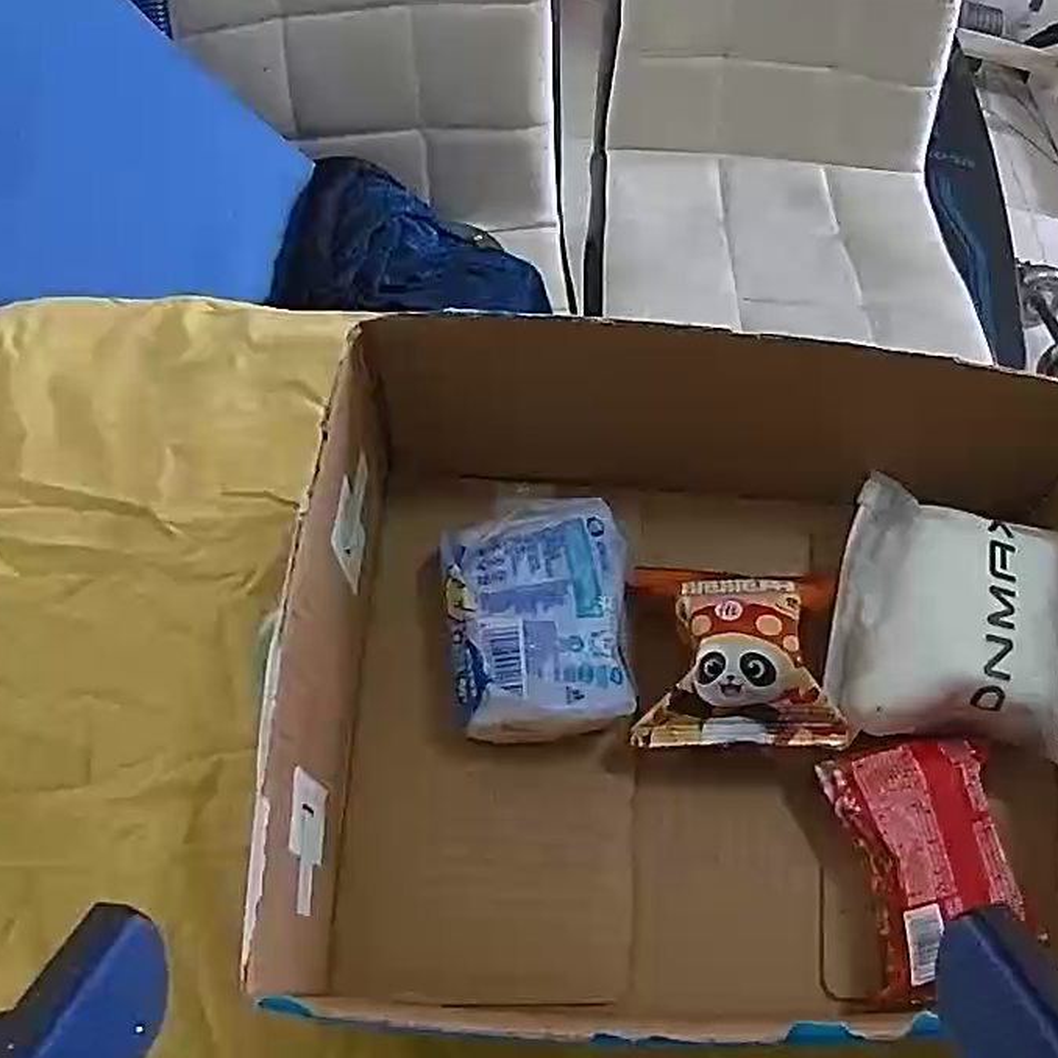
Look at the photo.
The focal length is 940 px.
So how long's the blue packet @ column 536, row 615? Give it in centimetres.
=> 10.5
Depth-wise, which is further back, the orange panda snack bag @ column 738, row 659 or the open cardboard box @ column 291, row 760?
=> orange panda snack bag
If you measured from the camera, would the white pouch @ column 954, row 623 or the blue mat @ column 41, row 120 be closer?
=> white pouch
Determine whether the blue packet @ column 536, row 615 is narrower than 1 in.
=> No.
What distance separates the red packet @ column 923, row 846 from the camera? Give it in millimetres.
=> 356
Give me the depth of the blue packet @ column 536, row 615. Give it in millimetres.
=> 378
